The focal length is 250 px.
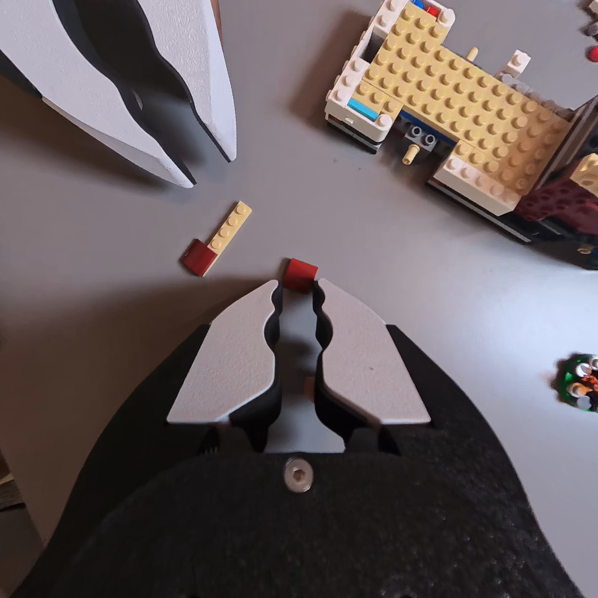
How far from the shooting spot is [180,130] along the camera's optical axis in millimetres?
146

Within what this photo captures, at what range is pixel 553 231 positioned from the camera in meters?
0.13

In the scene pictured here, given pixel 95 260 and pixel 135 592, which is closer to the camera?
pixel 135 592

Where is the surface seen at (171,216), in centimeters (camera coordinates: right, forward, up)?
(-7.5, 14.8, 4.9)

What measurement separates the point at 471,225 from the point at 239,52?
0.538 ft

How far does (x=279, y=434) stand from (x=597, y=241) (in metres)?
0.19

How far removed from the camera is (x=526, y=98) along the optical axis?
0.395 ft

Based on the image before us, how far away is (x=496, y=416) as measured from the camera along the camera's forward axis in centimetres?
14.6

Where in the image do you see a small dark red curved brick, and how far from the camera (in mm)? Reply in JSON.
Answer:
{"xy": [301, 273], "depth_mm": 142}

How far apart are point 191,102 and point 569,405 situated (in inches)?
9.77

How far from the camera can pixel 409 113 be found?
0.410 ft

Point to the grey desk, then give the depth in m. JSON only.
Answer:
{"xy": [388, 258], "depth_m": 0.145}

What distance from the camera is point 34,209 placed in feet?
0.49

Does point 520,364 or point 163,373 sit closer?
point 163,373

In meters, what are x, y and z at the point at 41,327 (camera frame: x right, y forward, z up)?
(-0.157, 0.153, -0.017)

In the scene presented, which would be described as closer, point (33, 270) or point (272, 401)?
point (272, 401)

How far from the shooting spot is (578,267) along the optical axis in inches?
5.55

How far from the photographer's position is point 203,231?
14.8 cm

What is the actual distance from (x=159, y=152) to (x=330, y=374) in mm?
116
